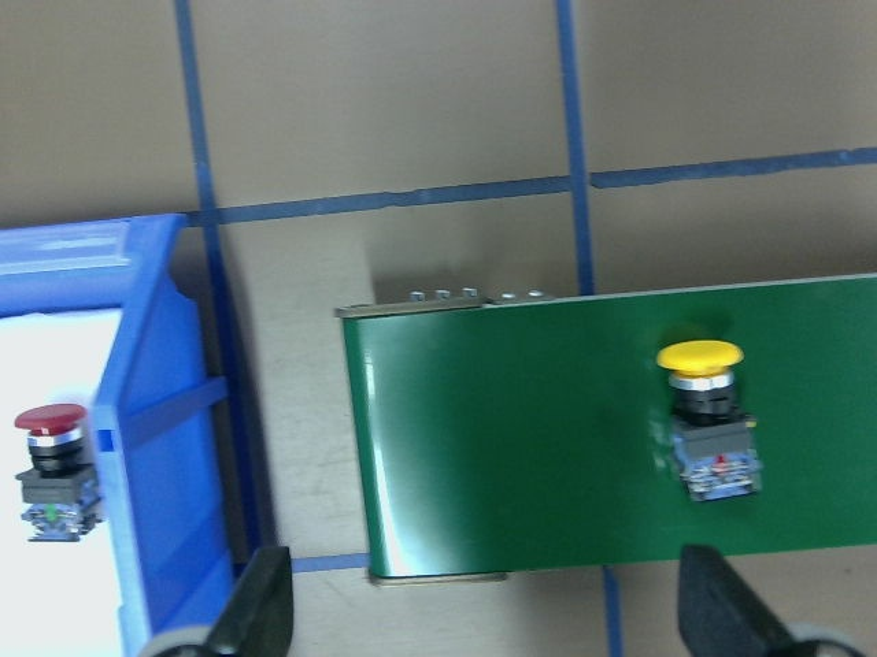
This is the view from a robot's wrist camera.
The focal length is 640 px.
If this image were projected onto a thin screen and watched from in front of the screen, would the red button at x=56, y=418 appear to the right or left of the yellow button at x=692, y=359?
left
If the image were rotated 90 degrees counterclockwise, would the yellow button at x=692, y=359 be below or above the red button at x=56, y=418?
above
